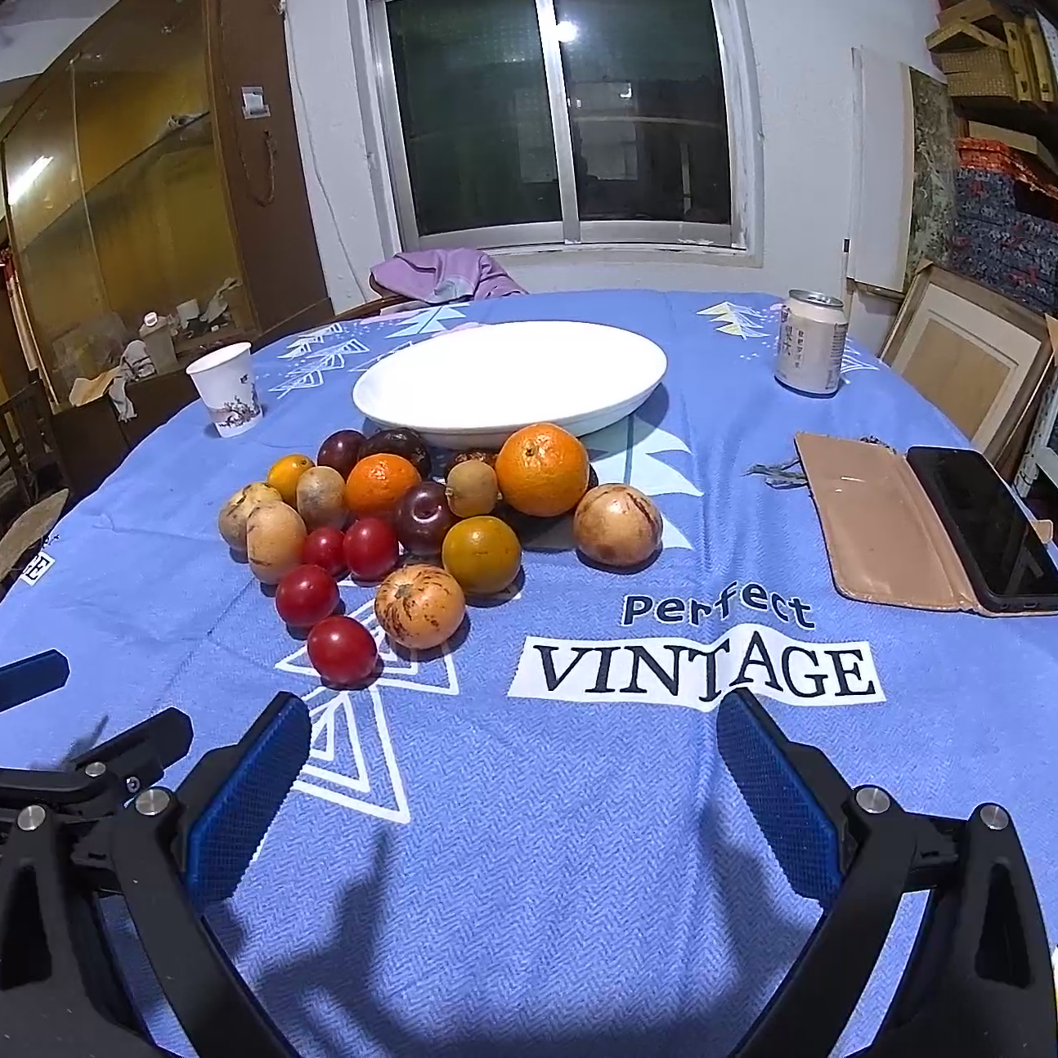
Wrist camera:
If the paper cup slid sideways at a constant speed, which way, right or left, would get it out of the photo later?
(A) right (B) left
(A) right
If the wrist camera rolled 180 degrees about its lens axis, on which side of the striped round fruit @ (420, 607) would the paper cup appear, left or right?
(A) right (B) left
(A) right
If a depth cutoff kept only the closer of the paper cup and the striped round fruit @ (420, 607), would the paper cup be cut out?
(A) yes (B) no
(A) yes
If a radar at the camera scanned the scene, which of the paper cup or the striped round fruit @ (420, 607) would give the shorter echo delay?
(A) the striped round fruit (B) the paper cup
(A) the striped round fruit
